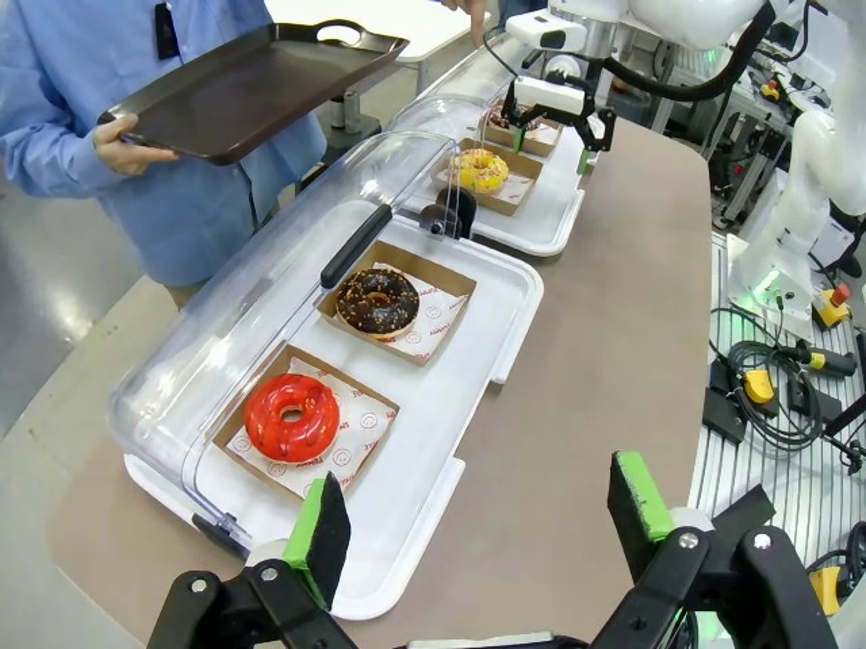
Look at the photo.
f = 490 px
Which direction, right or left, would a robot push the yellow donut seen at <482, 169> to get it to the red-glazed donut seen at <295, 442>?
left
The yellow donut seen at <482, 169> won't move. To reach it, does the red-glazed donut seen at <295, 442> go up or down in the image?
up
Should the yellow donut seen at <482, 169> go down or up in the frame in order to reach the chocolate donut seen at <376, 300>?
down
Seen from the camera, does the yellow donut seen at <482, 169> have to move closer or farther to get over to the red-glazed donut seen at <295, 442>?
closer
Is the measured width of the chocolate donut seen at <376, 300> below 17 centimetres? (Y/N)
Y
